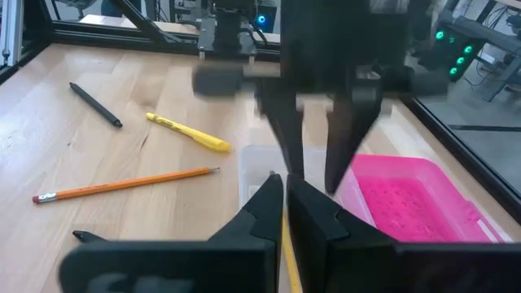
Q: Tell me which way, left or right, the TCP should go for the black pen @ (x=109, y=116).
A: Hmm, left.
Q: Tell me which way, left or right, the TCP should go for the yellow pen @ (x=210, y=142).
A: Hmm, left.
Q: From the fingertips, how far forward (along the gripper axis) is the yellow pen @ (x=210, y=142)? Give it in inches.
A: Roughly 9.5in ahead of the tips.
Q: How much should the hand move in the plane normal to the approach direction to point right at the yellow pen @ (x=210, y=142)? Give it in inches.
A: It's 3.1in left and 2.6in down in the gripper's frame.
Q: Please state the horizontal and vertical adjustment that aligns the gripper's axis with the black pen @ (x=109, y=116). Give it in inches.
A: Aligning the claw with the black pen @ (x=109, y=116) in the tool frame takes 8.8in left and 1.4in down.
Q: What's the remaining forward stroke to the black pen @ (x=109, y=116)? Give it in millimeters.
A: 264mm.
